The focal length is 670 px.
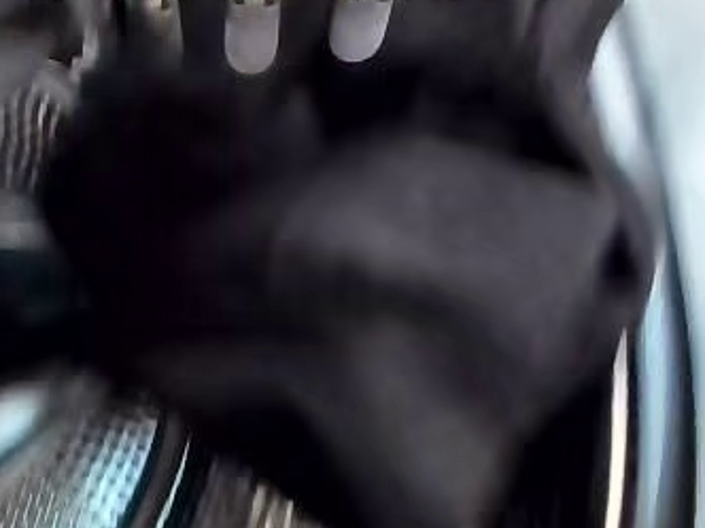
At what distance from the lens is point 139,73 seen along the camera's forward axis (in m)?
0.135

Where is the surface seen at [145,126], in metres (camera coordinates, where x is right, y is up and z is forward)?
(-0.045, 0.030, 0.139)

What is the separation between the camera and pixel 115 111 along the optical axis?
0.137 m

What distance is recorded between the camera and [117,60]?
0.429ft

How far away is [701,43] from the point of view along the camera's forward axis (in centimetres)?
21.9

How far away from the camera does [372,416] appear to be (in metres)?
0.129

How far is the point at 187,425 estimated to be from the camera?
0.426ft

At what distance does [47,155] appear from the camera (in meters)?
0.133

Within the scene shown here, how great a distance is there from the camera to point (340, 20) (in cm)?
13.9

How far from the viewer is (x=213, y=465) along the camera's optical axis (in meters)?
0.131

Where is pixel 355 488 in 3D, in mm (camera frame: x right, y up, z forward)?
(0, -43, 130)
